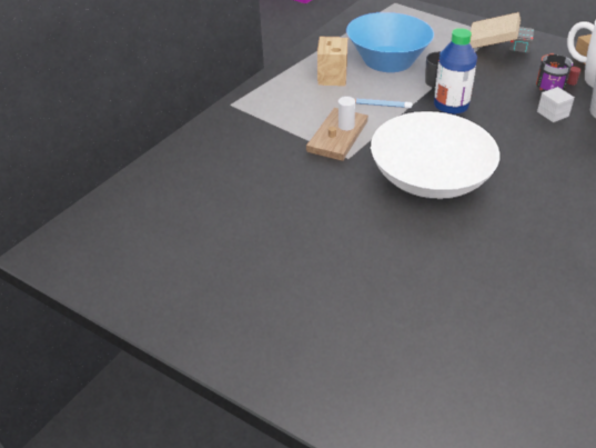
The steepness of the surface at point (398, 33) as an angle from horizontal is 60°.
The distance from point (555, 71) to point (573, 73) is 0.06m.
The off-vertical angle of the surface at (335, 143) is 90°.
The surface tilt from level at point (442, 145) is 37°.
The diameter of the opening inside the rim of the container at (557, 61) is 0.05m.
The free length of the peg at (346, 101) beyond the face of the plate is 0.04m.
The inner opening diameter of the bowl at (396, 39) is 0.15m.
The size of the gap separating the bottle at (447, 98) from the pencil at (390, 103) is 0.04m.
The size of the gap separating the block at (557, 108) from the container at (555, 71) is 0.04m.
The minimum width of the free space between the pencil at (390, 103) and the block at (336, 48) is 0.05m.
